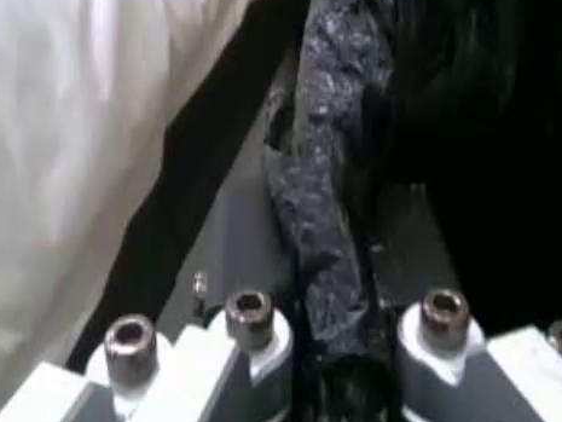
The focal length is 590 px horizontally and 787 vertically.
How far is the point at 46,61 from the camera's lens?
0.422 meters

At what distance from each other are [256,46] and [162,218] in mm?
304

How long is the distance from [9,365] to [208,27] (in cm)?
33.8

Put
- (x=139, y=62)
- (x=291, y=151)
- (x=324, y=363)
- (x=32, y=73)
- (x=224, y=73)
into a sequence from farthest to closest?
(x=224, y=73) > (x=139, y=62) > (x=32, y=73) > (x=291, y=151) > (x=324, y=363)

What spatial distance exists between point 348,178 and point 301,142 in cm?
1.1

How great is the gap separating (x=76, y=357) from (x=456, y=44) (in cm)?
39.6

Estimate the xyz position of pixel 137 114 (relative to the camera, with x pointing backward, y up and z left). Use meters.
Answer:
(-0.492, 0.061, 0.121)

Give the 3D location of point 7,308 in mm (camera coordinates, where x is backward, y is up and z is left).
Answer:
(-382, -47, 177)

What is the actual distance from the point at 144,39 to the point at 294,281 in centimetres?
43.1

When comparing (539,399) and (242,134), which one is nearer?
(539,399)

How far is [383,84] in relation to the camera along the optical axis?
0.131 metres

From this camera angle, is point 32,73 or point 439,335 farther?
point 32,73

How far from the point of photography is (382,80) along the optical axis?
0.131 meters

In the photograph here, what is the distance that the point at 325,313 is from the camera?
105 mm

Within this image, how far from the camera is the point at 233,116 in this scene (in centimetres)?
76.9

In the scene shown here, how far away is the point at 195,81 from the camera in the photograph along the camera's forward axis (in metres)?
0.618

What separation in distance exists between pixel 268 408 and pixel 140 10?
45.4cm

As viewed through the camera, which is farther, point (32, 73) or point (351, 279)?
point (32, 73)

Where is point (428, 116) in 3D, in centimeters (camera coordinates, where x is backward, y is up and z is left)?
(-15.8, 1.9, -3.9)

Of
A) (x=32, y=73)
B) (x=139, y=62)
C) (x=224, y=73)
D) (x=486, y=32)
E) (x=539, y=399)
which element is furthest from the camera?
(x=224, y=73)

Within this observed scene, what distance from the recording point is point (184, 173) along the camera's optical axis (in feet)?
2.136

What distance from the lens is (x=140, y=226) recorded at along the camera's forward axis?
0.568 metres

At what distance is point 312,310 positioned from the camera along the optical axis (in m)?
0.106
